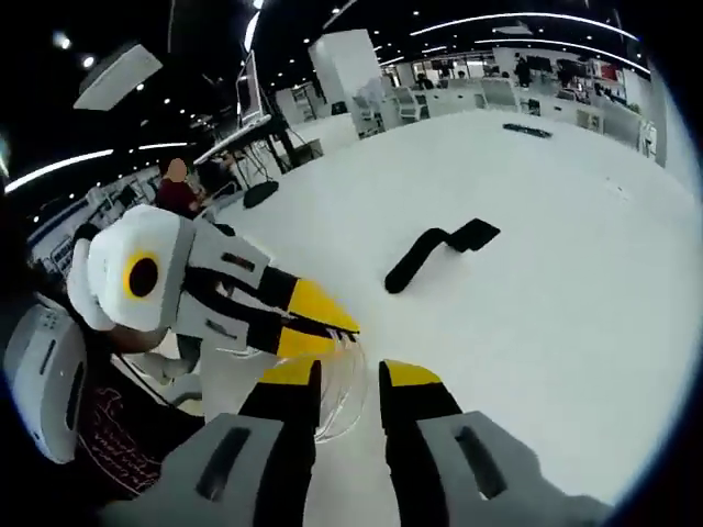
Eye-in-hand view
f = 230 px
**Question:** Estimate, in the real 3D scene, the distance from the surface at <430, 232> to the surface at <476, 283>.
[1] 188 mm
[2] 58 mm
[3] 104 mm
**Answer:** [2] 58 mm

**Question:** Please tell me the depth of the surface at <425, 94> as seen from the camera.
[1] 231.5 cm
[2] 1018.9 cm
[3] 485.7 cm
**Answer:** [1] 231.5 cm

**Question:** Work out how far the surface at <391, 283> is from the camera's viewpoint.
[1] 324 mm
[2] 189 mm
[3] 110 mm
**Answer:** [2] 189 mm

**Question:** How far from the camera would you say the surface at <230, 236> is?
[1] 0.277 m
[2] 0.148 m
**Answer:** [2] 0.148 m

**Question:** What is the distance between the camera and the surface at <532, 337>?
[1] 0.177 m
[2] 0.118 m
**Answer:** [2] 0.118 m

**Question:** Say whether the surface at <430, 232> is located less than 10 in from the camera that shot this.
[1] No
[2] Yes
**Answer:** [2] Yes

